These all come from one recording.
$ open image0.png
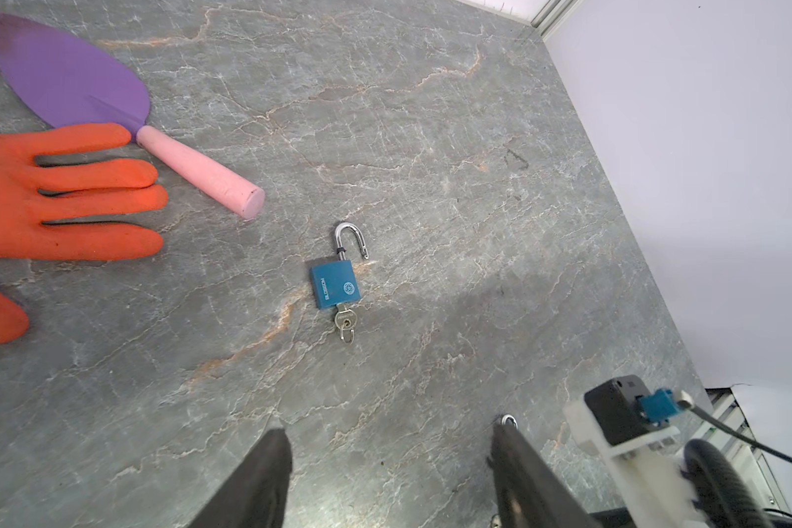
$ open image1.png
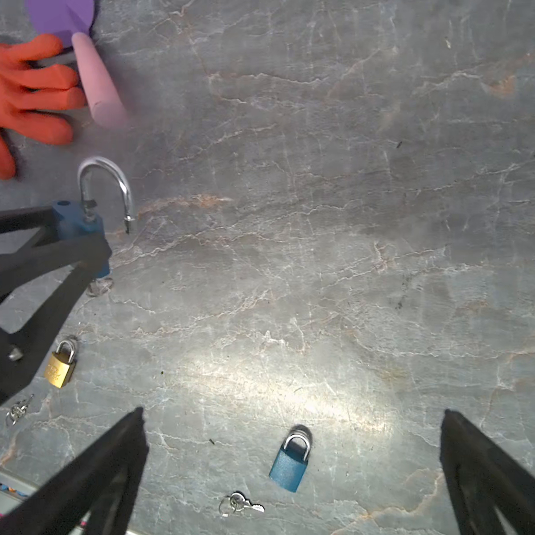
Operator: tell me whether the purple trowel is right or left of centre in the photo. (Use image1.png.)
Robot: Left
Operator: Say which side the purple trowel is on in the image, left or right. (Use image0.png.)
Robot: Left
